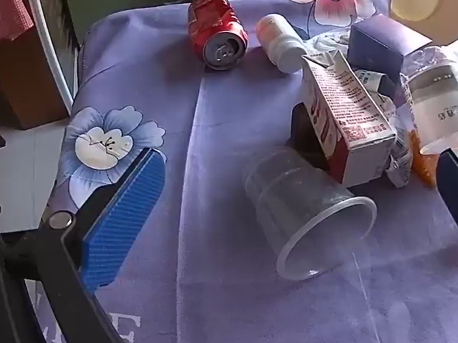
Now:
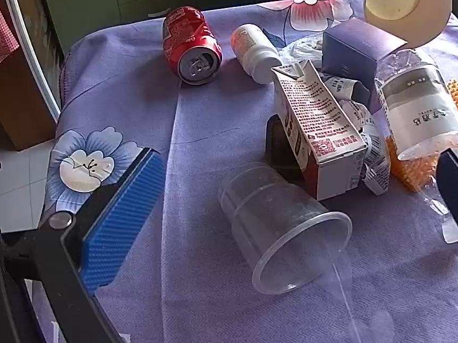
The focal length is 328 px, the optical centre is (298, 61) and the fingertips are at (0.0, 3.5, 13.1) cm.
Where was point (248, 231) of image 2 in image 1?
[273, 215]
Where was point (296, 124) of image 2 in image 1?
[325, 110]
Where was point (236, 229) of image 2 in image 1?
[261, 213]
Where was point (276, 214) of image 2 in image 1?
[303, 198]
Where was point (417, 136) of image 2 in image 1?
[441, 131]
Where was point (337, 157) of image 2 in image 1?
[367, 143]
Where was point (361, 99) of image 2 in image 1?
[387, 92]
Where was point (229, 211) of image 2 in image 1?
[254, 195]
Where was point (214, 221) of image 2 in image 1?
[235, 205]
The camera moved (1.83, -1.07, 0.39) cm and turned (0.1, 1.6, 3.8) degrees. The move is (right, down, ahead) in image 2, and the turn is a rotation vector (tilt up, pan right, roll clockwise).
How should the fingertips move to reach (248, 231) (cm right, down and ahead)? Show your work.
In image 1: (273, 215)
Lens distortion: too large to triangulate
Depth ≈ 18.6 cm
Right of the camera ≈ -3.2 cm
Down from the camera ≈ 10.8 cm
From the fingertips = (right, down, depth) − fingertips = (-3.2, 10.8, 18.6) − (0.0, 3.5, 13.1) = (-3.2, 7.3, 5.5) cm
Between the fingers? no
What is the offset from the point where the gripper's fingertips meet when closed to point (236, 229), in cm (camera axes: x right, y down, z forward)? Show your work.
In image 1: (261, 213)
Lens distortion: too large to triangulate
Depth ≈ 19.7 cm
Right of the camera ≈ -4.2 cm
Down from the camera ≈ 11.3 cm
From the fingertips = (right, down, depth) − fingertips = (-4.2, 11.3, 19.7) − (0.0, 3.5, 13.1) = (-4.2, 7.8, 6.6) cm
Between the fingers? no
